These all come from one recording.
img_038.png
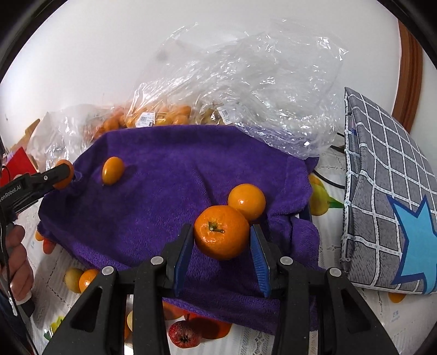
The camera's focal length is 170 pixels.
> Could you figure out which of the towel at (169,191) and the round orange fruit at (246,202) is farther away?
the towel
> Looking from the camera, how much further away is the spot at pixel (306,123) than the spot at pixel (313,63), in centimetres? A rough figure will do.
5 cm
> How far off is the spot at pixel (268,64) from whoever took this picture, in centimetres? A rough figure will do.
19 cm
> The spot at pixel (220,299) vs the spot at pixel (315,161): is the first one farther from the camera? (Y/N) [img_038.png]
N
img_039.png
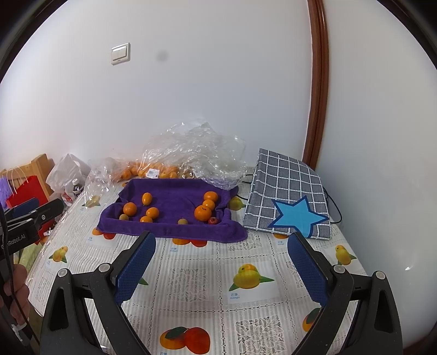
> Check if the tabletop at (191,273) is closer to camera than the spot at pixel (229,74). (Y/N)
Y
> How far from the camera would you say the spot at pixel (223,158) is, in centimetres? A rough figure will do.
55 cm
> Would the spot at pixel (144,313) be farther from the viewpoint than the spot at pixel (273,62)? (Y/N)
N
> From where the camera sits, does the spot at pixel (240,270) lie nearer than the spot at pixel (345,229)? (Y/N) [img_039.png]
Y
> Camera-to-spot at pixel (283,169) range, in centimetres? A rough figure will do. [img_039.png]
54 cm
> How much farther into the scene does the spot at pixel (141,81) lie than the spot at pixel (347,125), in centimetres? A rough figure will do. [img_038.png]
11 cm
